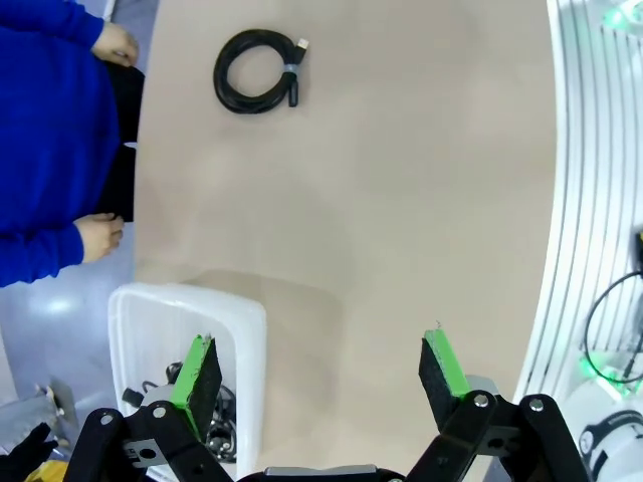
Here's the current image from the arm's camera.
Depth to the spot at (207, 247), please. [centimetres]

50.8

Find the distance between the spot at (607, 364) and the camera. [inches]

19.5

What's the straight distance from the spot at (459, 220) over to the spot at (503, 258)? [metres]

0.073

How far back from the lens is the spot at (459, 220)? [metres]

0.413

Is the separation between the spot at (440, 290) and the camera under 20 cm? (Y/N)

N

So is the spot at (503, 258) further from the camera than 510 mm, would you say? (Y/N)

N

